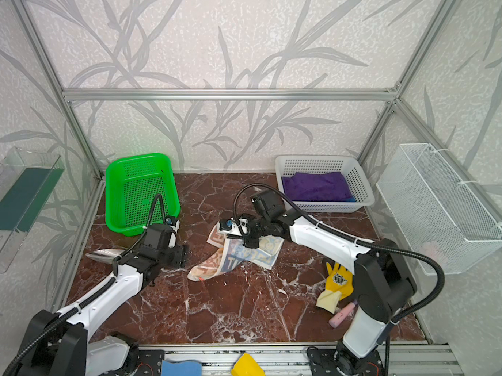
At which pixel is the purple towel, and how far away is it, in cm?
(330, 185), 115.2 cm
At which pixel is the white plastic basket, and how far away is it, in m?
(348, 165), 1.171 m
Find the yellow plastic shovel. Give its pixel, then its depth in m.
(248, 372), 0.729 m
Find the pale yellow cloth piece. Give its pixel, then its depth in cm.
(328, 300), 84.6 cm
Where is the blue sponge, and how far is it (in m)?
(175, 373), 0.713 m
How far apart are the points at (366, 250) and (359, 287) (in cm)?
6.9
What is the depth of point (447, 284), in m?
0.78
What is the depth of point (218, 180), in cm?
121.6
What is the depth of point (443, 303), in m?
0.80
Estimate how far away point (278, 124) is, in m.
1.10
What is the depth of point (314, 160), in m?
1.17
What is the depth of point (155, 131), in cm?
111.7
